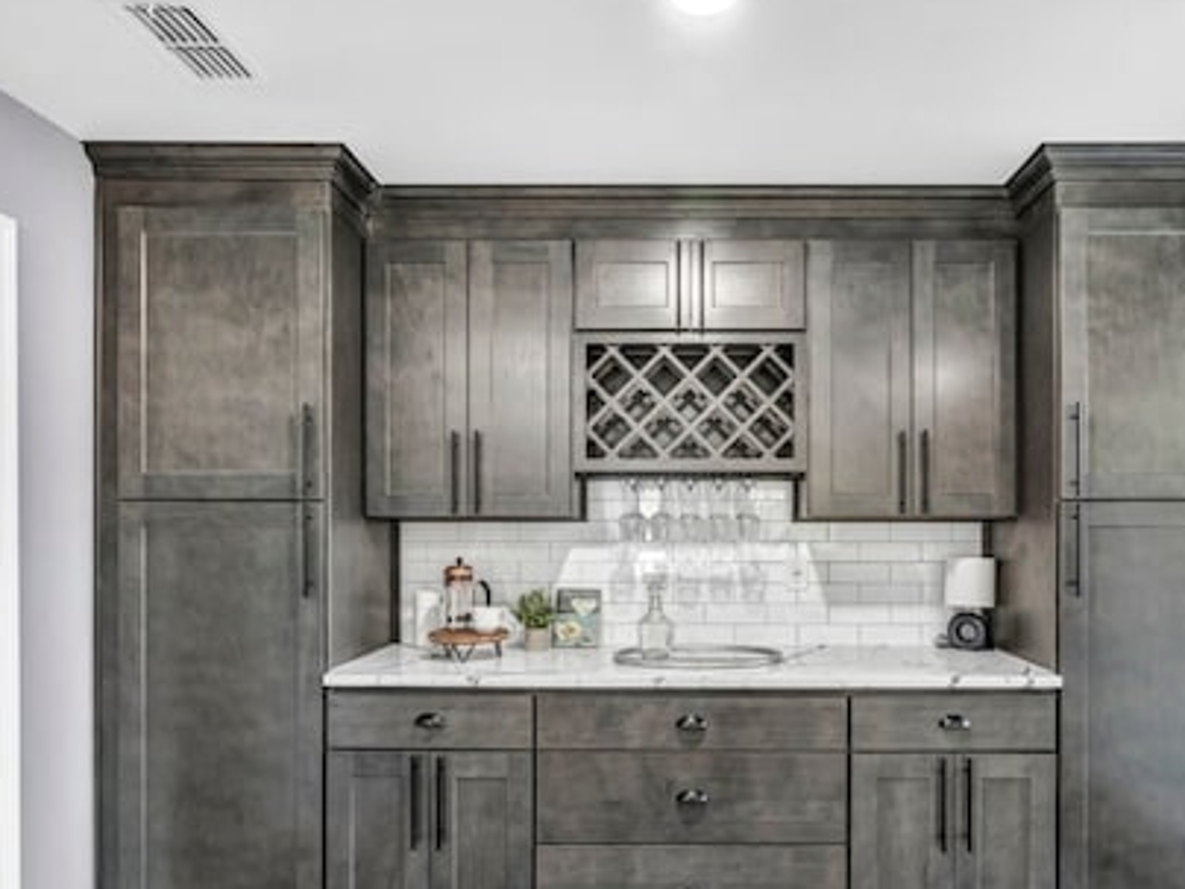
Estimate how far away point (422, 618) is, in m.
4.00
